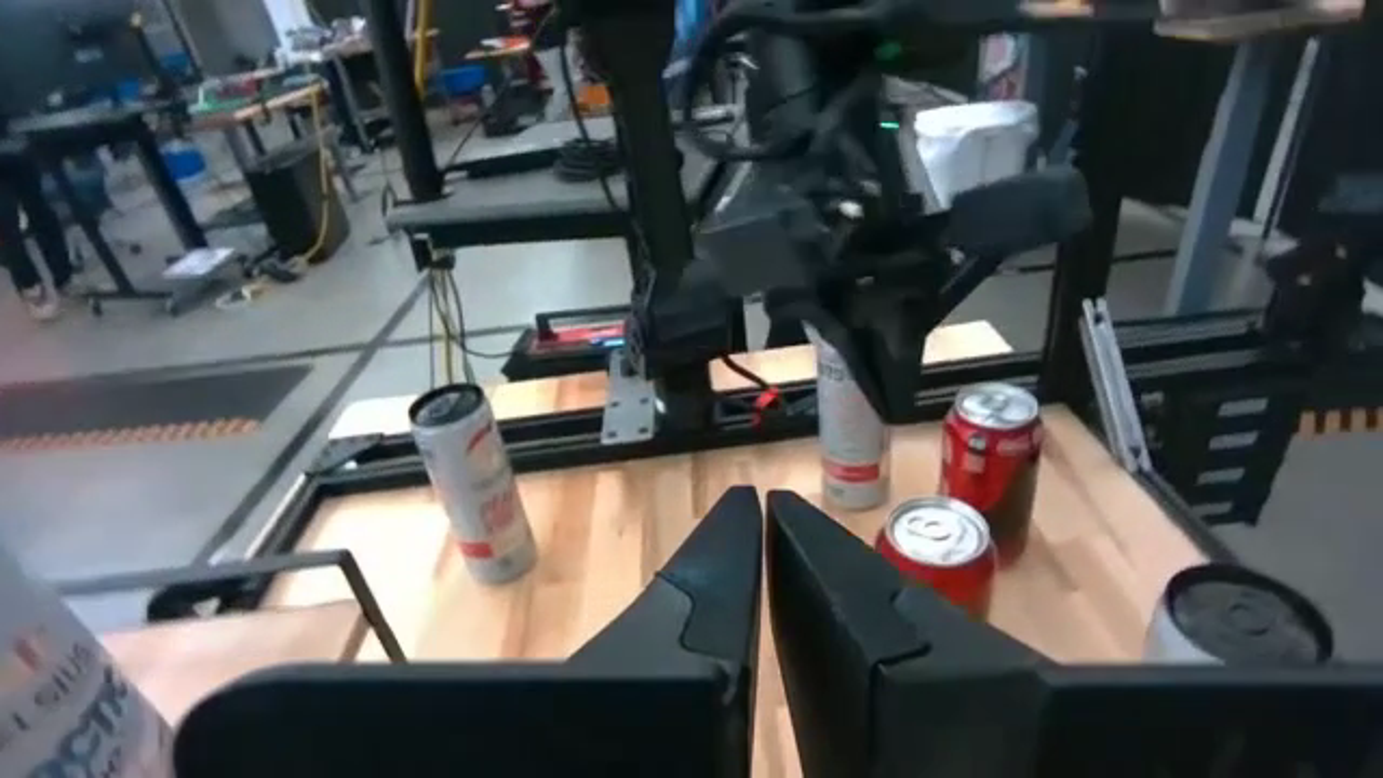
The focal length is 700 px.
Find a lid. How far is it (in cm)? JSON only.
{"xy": [938, 530], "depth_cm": 37.9}
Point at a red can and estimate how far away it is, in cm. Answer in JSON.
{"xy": [990, 433], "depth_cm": 45.9}
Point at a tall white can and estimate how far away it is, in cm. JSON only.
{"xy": [83, 727], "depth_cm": 20.1}
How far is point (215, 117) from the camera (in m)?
3.518
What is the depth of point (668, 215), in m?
0.566
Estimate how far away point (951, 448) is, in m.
0.482
